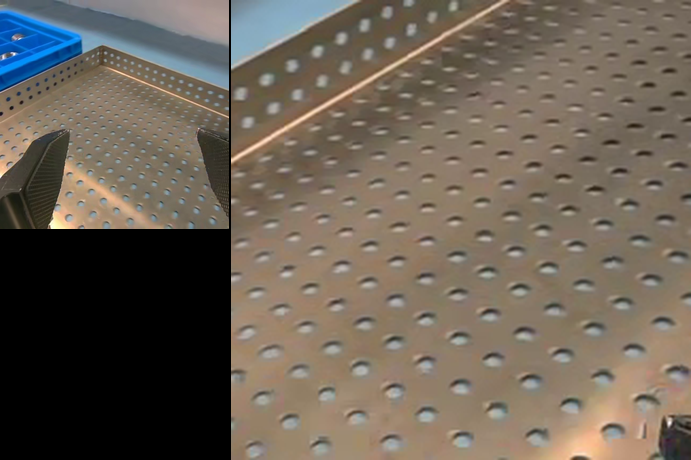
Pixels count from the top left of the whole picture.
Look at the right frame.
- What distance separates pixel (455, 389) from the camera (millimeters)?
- 257 mm
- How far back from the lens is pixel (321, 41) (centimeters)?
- 40 cm
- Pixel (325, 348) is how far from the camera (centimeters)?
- 27 cm
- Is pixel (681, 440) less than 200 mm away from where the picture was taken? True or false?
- true
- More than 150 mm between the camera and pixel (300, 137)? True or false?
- true
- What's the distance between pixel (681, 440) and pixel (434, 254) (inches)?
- 8 in
